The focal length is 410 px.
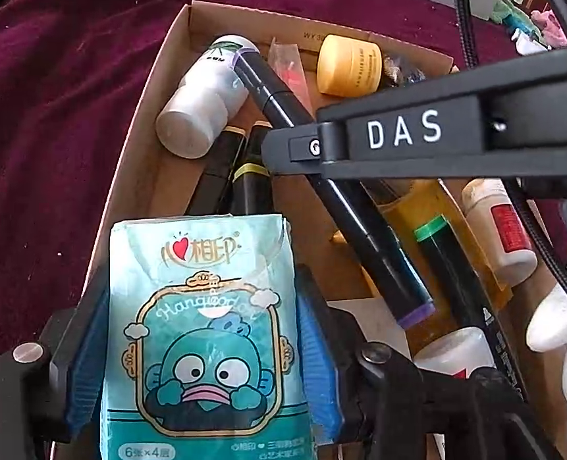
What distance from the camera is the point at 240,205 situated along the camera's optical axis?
0.482 feet

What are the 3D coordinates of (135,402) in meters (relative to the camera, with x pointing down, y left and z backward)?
(0.044, 0.034, -0.090)

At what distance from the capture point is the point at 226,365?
97mm

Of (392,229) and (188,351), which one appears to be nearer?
(188,351)

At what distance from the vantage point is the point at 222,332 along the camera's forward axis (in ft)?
0.33

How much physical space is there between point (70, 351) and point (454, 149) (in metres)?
0.08

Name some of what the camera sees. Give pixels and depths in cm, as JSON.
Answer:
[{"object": "teal tissue pack", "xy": [203, 341], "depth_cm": 9.8}]

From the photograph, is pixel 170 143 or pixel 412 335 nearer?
pixel 412 335

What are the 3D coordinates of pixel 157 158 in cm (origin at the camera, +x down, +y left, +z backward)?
(-3.2, 5.7, -17.7)

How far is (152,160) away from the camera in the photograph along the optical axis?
6.69 inches

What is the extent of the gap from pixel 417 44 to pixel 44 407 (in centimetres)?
40.1

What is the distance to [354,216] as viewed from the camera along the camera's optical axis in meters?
0.14

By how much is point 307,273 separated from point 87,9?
260mm

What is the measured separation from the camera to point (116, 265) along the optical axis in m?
0.10

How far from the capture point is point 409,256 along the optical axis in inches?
5.97

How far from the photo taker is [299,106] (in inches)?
6.58

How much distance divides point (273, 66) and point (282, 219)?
0.13 meters
